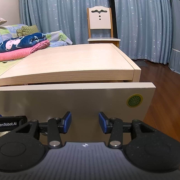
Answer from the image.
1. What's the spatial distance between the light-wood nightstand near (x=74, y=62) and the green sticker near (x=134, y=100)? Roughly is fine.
Best guess: 166mm.
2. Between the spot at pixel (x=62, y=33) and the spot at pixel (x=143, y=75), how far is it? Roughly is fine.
About 1288mm apart.
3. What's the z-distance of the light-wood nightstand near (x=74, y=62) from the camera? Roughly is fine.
240mm.
